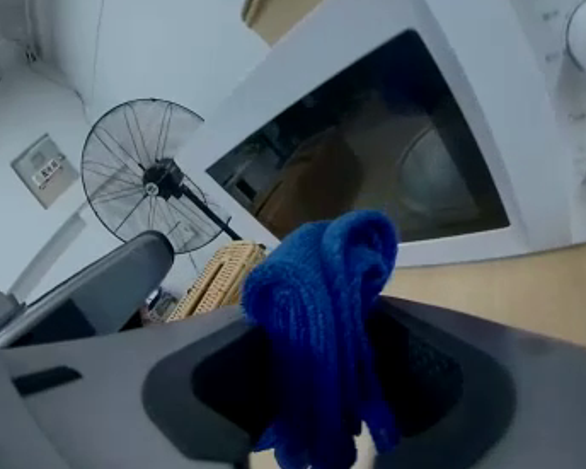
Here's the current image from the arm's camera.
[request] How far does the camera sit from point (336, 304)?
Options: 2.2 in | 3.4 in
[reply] 3.4 in
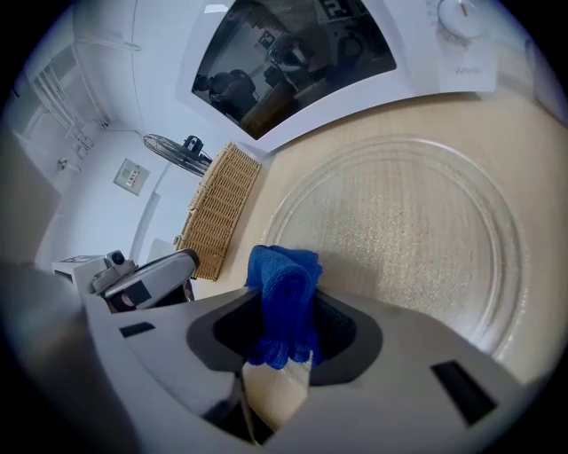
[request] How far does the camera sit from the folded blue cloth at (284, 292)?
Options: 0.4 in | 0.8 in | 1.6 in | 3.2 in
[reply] 3.2 in
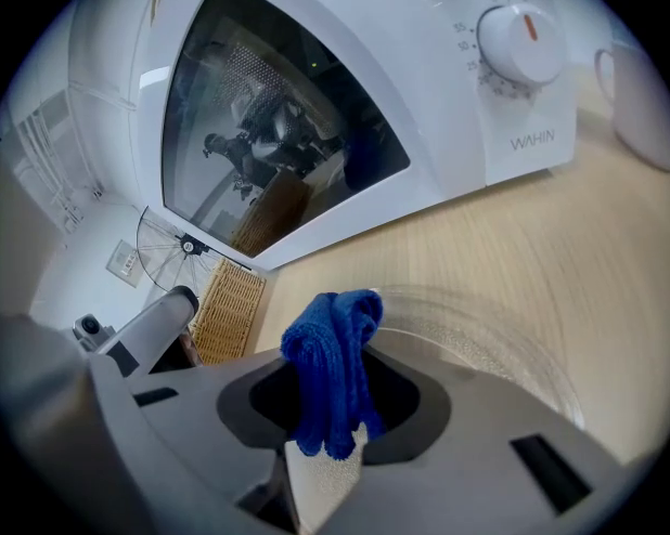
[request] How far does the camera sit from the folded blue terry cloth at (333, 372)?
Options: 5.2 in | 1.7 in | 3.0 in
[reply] 3.0 in
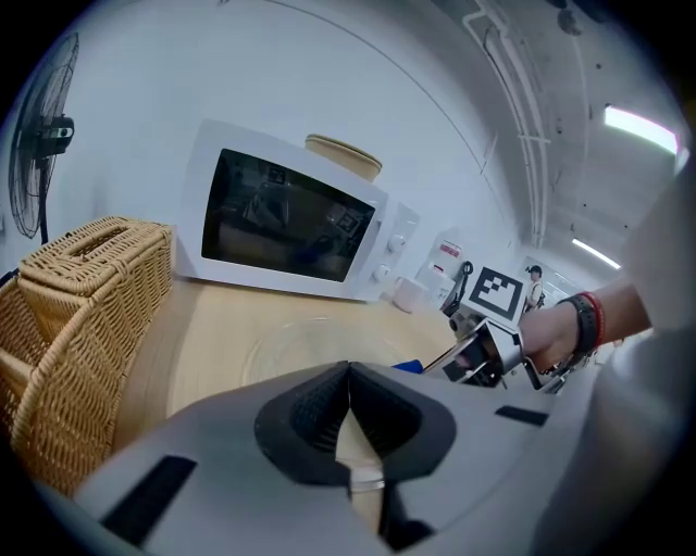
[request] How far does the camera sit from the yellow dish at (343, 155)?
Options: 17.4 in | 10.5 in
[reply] 10.5 in
